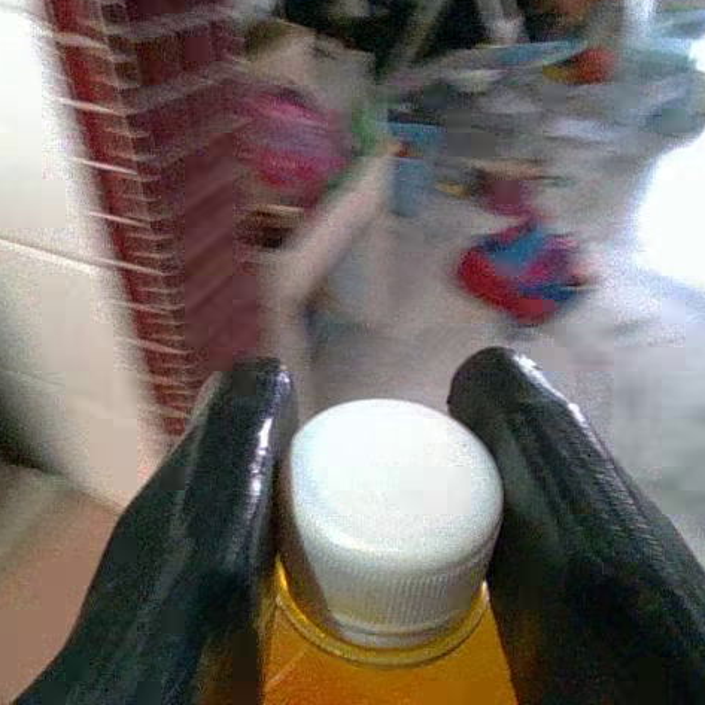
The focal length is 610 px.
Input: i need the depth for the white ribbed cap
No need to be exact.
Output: 0.07 m
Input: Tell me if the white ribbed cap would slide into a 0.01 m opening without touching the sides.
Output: no
